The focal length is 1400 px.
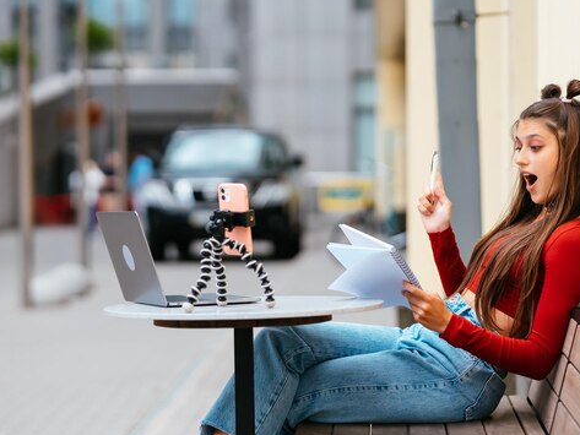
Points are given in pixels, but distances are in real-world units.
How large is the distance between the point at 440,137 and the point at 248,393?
257 cm

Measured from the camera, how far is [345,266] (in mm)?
4126

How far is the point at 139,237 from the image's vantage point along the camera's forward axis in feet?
13.9

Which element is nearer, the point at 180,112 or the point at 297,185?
the point at 297,185

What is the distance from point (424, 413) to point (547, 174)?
0.82 metres

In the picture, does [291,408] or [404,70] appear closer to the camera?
[291,408]

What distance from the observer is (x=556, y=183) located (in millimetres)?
4271

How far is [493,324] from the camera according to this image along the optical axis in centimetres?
424

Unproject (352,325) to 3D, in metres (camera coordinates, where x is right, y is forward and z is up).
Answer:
(0.20, 4.60, -0.35)

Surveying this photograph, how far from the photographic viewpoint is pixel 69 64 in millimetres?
62295

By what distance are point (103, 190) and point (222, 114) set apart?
1413 centimetres

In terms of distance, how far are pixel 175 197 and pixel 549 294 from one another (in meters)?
16.8

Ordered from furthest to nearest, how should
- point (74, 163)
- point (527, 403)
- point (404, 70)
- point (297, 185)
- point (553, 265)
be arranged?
point (74, 163) > point (404, 70) > point (297, 185) > point (527, 403) > point (553, 265)

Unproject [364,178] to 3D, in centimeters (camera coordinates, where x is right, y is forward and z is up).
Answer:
(218, 4091, 114)

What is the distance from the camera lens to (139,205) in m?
21.9

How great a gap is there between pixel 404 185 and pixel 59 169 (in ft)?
83.8

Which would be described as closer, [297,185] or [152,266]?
[152,266]

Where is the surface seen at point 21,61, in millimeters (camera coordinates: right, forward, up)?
(-2836, 14811, 1644)

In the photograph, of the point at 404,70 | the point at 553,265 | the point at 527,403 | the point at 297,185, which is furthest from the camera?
the point at 404,70

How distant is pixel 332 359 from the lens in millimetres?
4403

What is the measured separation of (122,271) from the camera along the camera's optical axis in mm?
4583

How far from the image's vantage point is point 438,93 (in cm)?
644

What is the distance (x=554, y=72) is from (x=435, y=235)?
1147 mm
